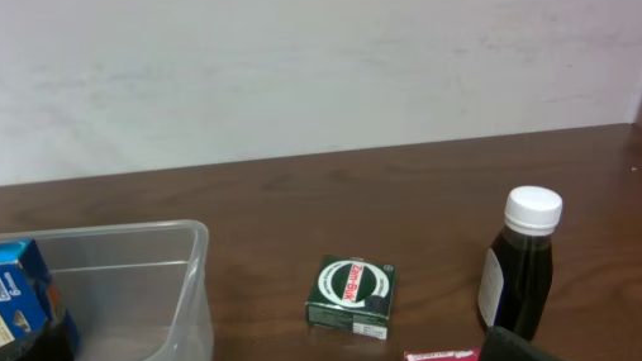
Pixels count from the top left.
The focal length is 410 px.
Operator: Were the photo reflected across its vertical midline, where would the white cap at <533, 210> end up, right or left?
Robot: left
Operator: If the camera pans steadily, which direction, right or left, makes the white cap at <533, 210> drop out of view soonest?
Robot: left
